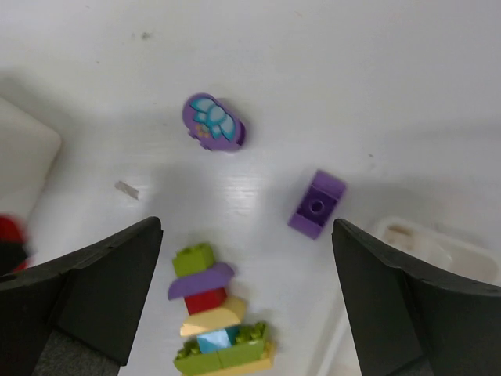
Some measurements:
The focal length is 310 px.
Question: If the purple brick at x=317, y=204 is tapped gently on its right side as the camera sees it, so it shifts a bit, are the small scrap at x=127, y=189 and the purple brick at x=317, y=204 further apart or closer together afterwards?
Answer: closer together

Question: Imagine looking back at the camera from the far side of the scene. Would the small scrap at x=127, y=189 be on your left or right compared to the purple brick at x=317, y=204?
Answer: right

